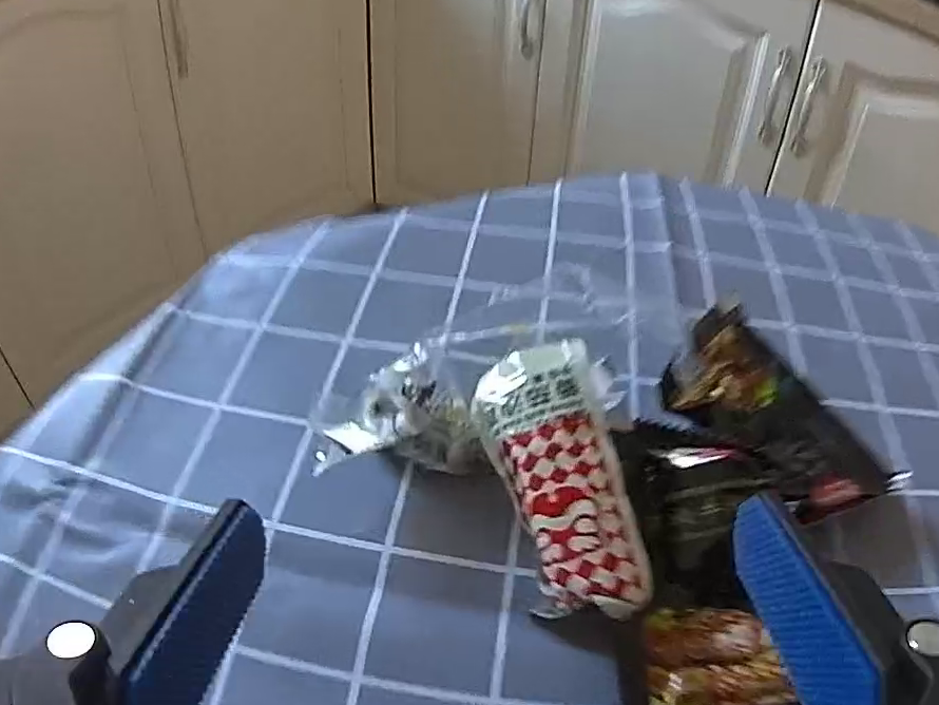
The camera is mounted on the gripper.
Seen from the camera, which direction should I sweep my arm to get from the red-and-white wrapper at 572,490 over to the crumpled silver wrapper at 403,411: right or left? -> Left.
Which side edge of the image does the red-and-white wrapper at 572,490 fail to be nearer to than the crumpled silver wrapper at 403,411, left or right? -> Left.
